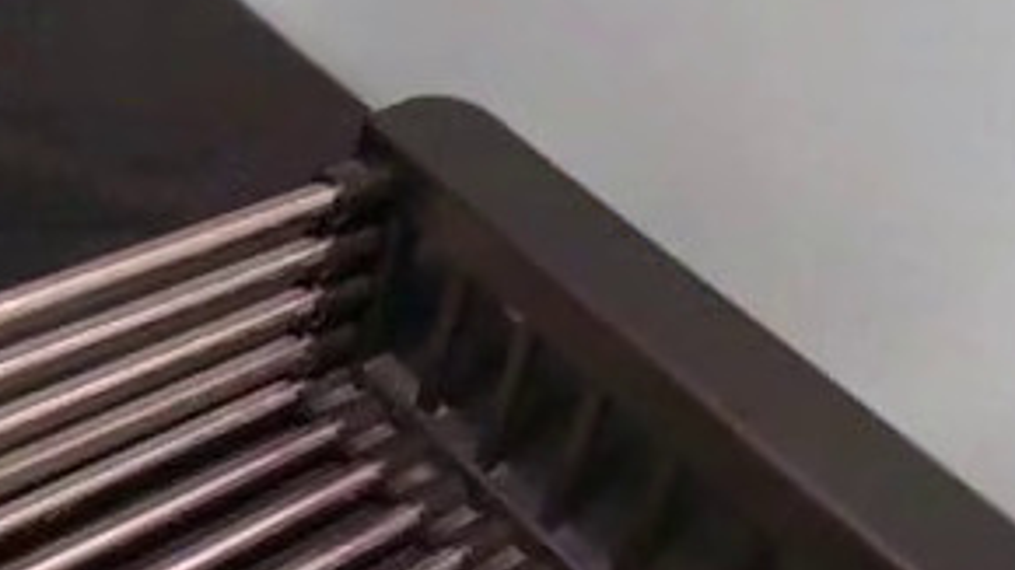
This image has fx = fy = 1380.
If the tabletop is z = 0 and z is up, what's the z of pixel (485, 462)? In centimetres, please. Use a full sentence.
Measured up from the tabletop, pixel (485, 462) is at 2.7 centimetres.

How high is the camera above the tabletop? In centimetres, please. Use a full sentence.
The lens's height over the tabletop is 26.8 centimetres.

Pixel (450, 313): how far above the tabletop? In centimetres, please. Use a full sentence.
Pixel (450, 313) is 5.9 centimetres above the tabletop.

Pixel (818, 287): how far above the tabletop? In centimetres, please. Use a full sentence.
Pixel (818, 287) is 4.6 centimetres above the tabletop.

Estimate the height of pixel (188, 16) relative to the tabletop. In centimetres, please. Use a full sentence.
Relative to the tabletop, the height of pixel (188, 16) is 0.0 centimetres.

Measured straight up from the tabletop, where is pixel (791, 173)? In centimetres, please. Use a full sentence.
Measured up from the tabletop, pixel (791, 173) is at 7.2 centimetres.

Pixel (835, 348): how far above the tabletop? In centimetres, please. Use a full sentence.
Measured up from the tabletop, pixel (835, 348) is at 3.3 centimetres.

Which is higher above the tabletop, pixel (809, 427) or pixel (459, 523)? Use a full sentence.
Of pixel (809, 427) and pixel (459, 523), pixel (809, 427) is higher.

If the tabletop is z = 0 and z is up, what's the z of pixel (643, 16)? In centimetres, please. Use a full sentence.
Pixel (643, 16) is 8.7 centimetres above the tabletop.

